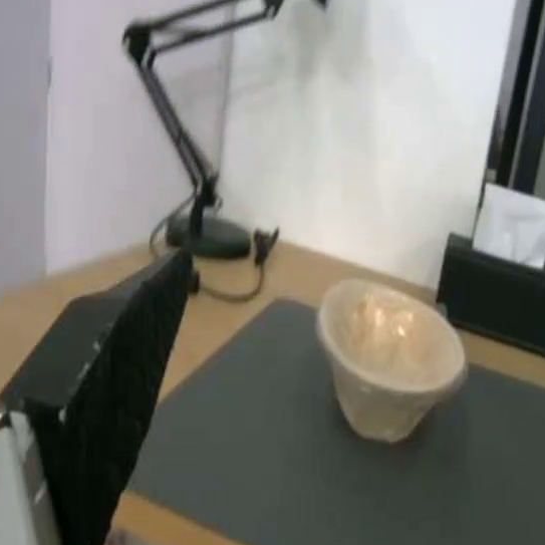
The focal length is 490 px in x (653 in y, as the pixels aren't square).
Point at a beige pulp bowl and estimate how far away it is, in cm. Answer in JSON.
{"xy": [396, 354], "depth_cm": 55.5}
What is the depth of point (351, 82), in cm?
92.8
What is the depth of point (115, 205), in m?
1.06
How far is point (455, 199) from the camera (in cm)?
90.6
